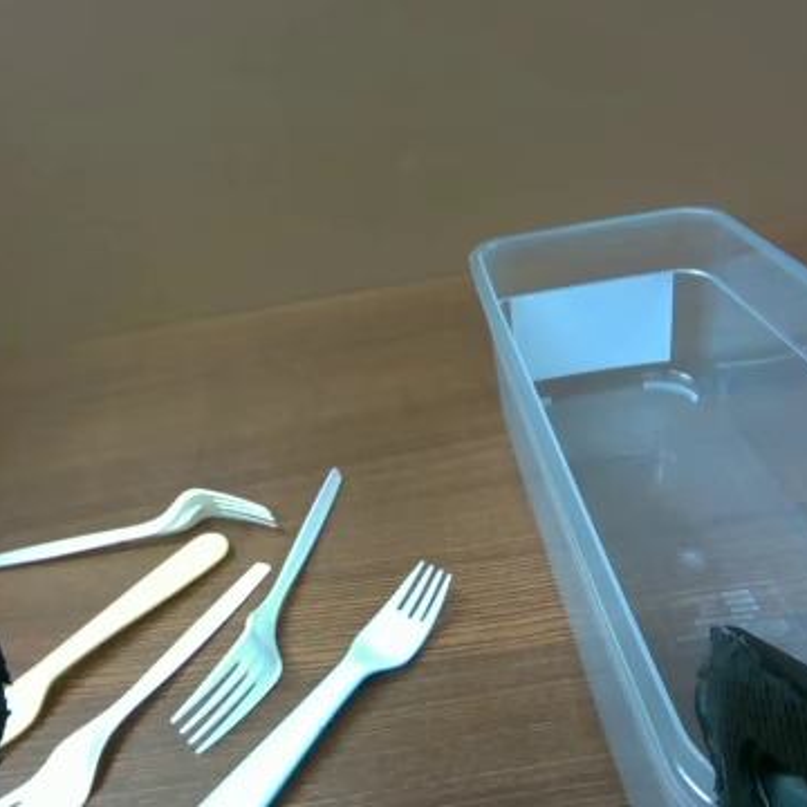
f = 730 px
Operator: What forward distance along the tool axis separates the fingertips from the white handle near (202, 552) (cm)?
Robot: 22.7 cm
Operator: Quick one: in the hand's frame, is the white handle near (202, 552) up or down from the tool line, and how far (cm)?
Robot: down: 15.7 cm
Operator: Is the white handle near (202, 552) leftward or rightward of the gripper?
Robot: left
